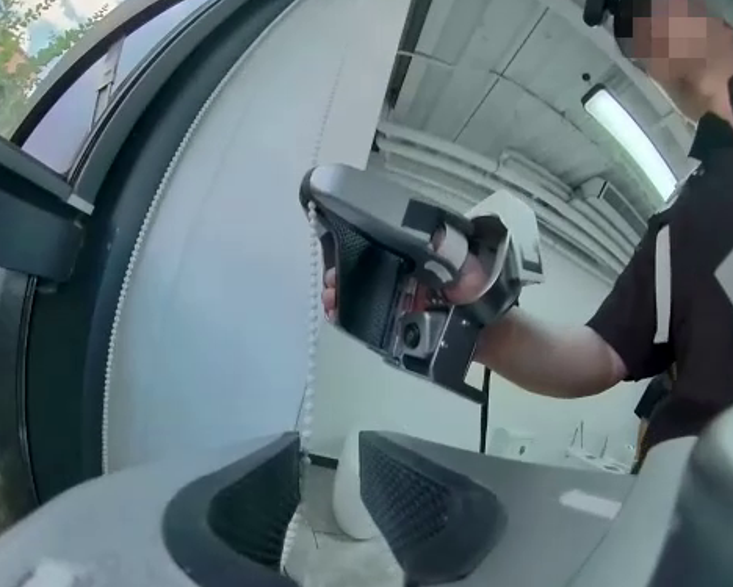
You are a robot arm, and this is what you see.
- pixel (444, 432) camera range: 170.7 cm
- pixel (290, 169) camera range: 24.6 cm
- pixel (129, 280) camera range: 18.0 cm
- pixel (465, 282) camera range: 15.8 cm
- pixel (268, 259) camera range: 23.0 cm
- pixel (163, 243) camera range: 19.8 cm
